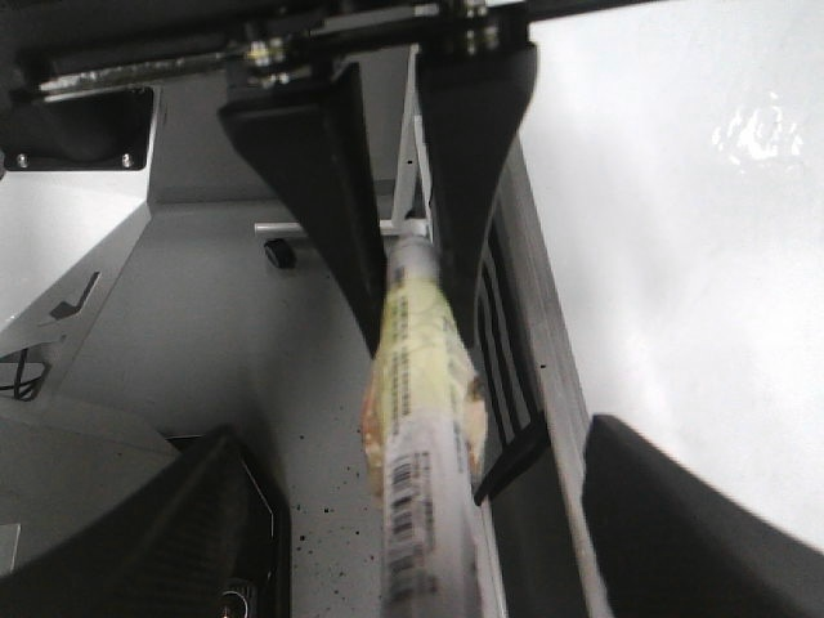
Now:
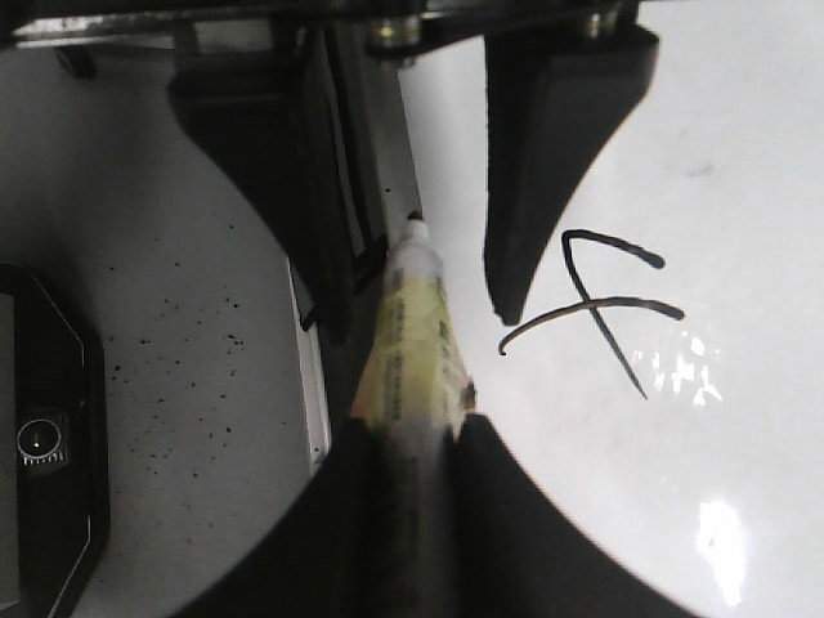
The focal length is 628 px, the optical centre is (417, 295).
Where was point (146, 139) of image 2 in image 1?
[334, 316]
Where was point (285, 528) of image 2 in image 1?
on the gripper
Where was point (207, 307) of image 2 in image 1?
hidden
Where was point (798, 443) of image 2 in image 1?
out of view
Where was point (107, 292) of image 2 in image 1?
[297, 461]
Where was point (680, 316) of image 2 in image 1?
out of view
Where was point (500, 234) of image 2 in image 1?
moved
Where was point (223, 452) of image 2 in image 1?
out of view
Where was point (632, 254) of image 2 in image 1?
out of view
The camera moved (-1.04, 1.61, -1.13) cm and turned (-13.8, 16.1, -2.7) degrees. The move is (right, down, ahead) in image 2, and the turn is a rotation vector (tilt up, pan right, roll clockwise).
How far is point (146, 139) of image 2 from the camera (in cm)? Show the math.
Same point in image 1: (334, 316)
Lens distortion: small
Corrected for the turn = (334, 316) rotated by (13.8, -16.1, 2.7) degrees = (140, 148)
Parallax in y = 148 - 139 = 9 px, too small to triangulate
Depth ≈ 112.4 cm
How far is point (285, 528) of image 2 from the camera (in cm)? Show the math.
Same point in image 1: it moves with the camera, so can't triangulate
Depth ≈ 7.8 cm
